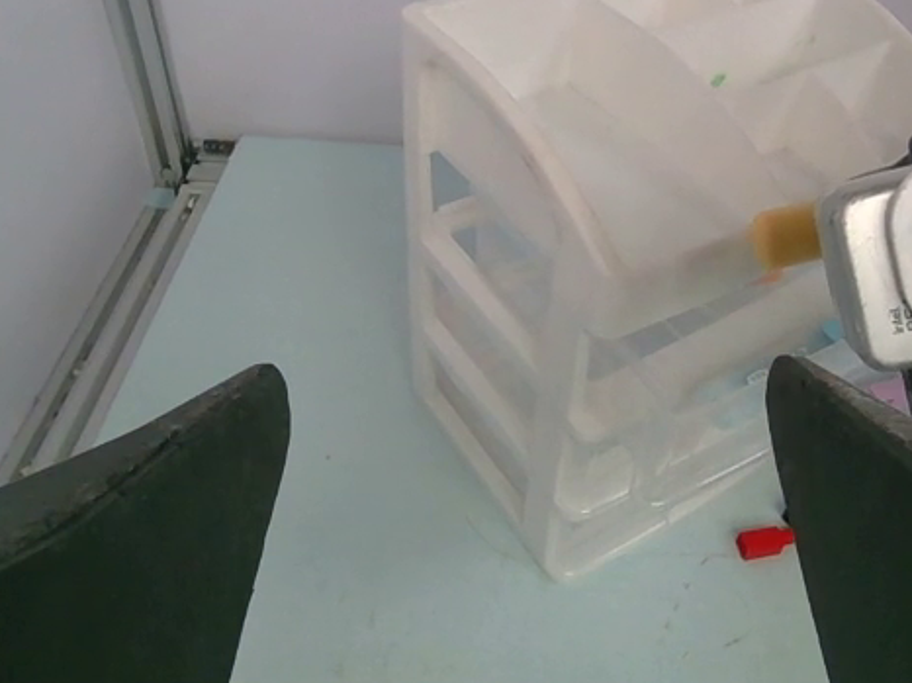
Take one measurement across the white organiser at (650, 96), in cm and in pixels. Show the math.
Real size ≈ 32.1 cm
Edge pixels: (413, 358), (891, 16)
Size in the image = sqrt((891 - 413)^2 + (358 - 16)^2) = 588 px
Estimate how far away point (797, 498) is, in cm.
13.1
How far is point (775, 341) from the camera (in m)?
0.400
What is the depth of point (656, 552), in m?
0.481
